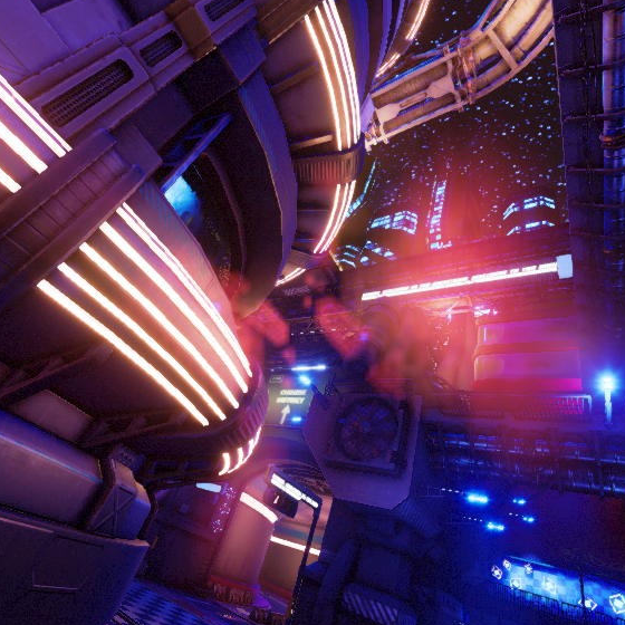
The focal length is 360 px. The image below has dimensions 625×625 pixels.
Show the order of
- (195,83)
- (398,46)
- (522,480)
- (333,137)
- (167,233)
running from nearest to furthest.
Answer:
(167,233), (195,83), (333,137), (398,46), (522,480)

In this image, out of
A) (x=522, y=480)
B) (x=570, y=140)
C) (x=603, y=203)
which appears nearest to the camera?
(x=570, y=140)

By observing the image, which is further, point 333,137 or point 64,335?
point 333,137

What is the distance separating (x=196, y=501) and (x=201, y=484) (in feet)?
12.2

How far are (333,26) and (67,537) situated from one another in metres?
6.10

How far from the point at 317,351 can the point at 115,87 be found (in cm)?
2968

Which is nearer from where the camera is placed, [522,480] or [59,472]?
[59,472]

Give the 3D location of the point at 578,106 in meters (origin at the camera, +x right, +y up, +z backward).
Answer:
(8.98, 6.94, -12.70)

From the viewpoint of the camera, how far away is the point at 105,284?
1975 mm

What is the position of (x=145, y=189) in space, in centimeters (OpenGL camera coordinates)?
(-133, 97, -282)

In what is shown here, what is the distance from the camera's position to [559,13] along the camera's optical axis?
36.3 ft

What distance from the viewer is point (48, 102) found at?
203 centimetres

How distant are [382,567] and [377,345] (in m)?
14.5

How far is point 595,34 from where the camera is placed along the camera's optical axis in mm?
11281

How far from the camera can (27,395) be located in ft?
7.16

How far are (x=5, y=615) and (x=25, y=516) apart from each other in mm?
523

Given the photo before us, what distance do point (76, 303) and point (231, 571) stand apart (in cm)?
4056

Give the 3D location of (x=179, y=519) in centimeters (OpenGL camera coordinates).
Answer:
(-1105, -1713, -2848)

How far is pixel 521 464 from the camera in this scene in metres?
17.8

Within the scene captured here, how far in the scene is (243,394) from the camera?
10.4 ft

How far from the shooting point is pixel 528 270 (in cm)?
4589

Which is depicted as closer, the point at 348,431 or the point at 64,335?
the point at 64,335

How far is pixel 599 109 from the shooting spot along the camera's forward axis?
1262 cm
